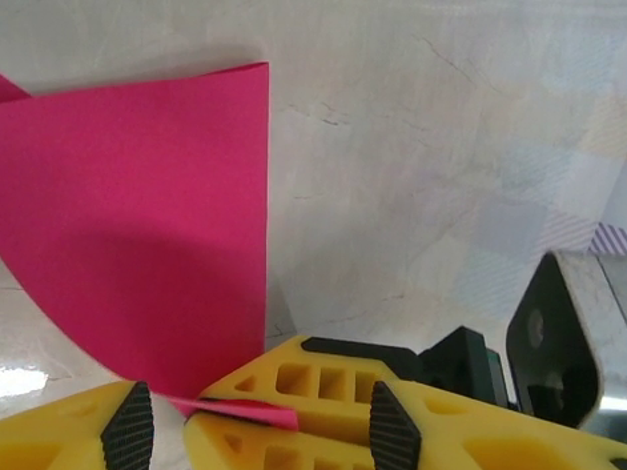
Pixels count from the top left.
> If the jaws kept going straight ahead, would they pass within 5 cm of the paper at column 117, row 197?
yes
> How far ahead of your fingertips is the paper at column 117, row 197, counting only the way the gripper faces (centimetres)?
4 cm
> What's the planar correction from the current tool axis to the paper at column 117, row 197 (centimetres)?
left: 3 cm / up: 2 cm
